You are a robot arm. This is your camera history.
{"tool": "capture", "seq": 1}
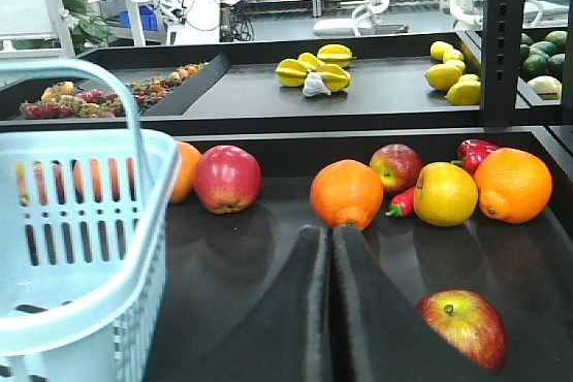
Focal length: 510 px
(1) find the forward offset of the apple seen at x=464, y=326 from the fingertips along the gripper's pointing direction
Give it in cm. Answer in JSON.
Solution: {"estimate_cm": 21.9}
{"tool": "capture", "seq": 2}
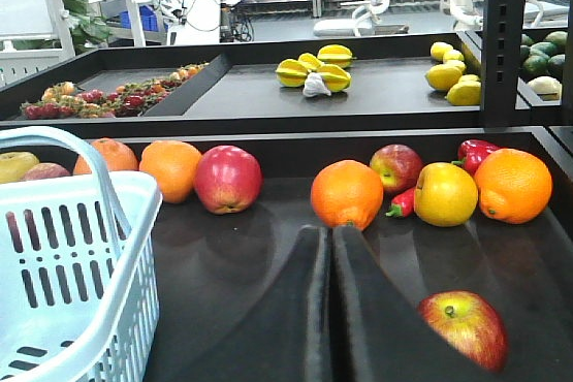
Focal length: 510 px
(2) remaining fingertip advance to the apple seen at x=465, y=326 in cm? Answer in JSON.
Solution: {"estimate_cm": 21.8}
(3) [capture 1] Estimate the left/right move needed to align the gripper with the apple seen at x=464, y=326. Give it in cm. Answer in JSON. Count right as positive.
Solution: {"right_cm": 10.4}
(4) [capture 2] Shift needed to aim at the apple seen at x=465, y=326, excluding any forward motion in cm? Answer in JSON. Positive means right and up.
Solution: {"right_cm": 10.4, "up_cm": -21.0}
